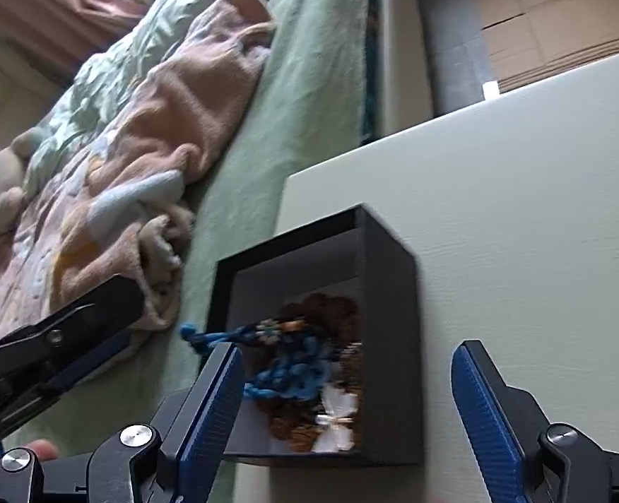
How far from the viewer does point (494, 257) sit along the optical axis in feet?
0.690

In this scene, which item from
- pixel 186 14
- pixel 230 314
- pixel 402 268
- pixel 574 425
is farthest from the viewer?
pixel 186 14

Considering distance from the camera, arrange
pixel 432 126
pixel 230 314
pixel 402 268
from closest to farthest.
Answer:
pixel 402 268
pixel 230 314
pixel 432 126

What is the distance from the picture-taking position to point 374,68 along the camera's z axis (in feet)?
2.171

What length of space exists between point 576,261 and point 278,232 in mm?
221

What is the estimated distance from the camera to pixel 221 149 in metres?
0.473

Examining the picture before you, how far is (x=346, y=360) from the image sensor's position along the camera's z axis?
207 mm

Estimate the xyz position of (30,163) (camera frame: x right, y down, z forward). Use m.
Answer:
(-0.991, -0.299, 1.287)

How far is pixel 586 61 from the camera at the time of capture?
0.716 metres

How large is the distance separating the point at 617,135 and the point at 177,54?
52.6 centimetres

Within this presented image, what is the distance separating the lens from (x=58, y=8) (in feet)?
5.141

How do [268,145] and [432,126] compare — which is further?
[268,145]

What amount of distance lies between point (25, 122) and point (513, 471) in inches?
100.81

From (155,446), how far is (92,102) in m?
1.192

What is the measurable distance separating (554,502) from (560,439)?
0.047ft

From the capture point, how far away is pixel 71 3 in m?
1.544

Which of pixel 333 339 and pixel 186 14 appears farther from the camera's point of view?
pixel 186 14

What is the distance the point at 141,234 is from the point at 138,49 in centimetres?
72.5

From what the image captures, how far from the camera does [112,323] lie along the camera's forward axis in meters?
0.145

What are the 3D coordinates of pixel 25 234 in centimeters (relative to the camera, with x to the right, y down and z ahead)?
(-86.0, -4.4, 111.7)

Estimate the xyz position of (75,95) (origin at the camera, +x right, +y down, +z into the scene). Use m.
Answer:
(-0.786, -0.505, 1.231)

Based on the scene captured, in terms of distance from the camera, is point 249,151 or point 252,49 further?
point 252,49

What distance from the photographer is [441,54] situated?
1031mm
